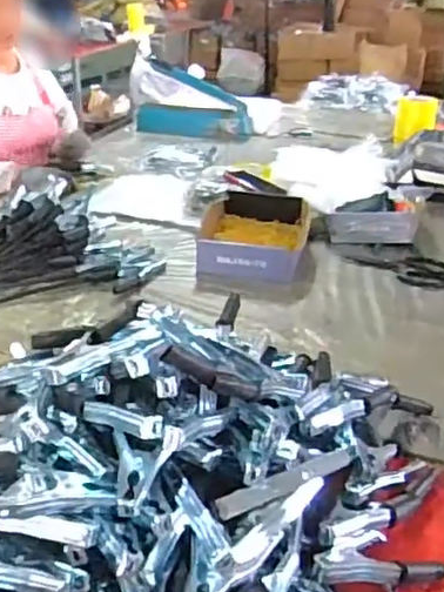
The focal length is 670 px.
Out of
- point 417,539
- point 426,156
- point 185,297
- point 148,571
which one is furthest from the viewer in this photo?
point 426,156

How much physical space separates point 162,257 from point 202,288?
0.505ft

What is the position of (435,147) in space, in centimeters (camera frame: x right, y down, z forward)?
(63.5, -44.4, 198.0)

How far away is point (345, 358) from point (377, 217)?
0.499 metres

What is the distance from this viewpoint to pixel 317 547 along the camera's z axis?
0.656 metres

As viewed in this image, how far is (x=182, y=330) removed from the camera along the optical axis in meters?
0.704

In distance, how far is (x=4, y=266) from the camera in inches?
52.67

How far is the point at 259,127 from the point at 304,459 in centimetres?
208.2

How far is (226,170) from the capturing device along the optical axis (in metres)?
1.691

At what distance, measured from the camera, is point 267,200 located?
1.500m

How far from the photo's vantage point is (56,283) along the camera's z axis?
1269mm

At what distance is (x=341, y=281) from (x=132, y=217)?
0.560 m

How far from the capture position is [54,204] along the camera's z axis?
1.367 m

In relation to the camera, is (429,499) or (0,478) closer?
(0,478)

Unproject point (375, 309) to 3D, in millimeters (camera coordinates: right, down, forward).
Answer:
(272, 23, 1189)

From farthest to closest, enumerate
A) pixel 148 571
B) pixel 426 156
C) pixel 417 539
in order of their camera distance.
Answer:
pixel 426 156, pixel 417 539, pixel 148 571

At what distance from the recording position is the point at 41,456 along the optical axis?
1.997 feet

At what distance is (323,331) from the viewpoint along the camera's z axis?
115.4 cm

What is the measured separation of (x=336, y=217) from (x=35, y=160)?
0.914 m

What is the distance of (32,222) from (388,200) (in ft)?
2.534

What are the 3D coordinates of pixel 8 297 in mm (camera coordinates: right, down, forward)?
(-401, 3, 1244)

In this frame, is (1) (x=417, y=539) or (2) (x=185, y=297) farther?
(2) (x=185, y=297)

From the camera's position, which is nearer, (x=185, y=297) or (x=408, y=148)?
(x=185, y=297)
